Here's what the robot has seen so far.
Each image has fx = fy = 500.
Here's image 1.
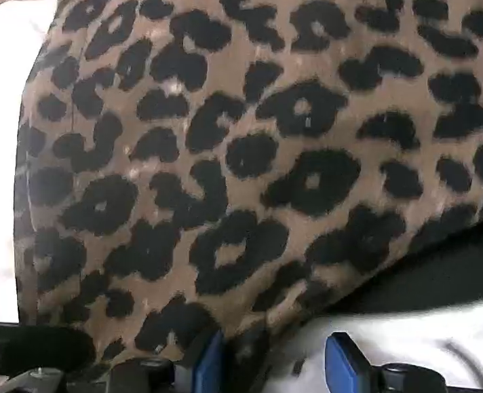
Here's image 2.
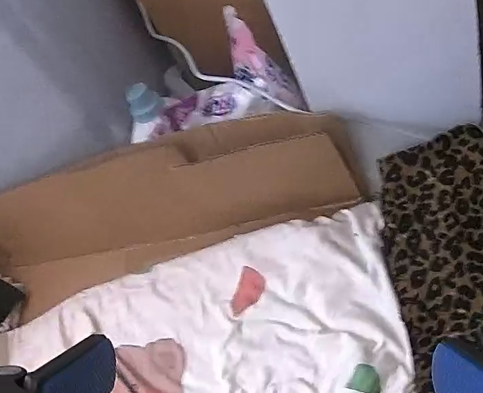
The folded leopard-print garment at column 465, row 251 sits 0.568 meters from the camera.
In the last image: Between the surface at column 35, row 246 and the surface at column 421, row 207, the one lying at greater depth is the surface at column 35, row 246.
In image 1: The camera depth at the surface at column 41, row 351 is 0.144 meters.
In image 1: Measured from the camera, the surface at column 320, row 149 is 0.154 meters away.
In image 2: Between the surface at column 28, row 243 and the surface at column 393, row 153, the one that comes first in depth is the surface at column 393, row 153.
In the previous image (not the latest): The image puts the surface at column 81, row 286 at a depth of 0.171 meters.
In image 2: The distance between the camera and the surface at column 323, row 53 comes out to 0.571 meters.
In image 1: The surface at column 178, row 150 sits 0.168 meters from the camera.
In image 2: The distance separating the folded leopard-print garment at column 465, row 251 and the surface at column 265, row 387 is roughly 0.321 meters.
